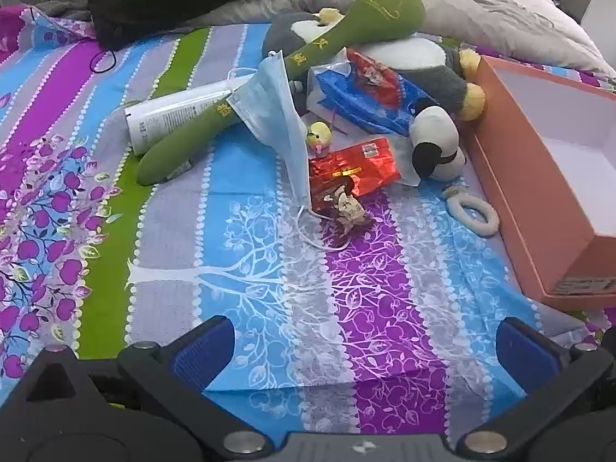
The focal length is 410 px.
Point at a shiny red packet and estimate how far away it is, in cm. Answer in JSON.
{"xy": [368, 164], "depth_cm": 42.6}
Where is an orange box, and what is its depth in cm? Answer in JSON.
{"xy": [608, 221], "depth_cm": 51.8}
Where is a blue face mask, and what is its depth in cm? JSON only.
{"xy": [262, 102], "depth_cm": 41.9}
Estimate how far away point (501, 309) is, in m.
0.368
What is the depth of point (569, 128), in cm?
61.9
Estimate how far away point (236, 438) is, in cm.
6.0
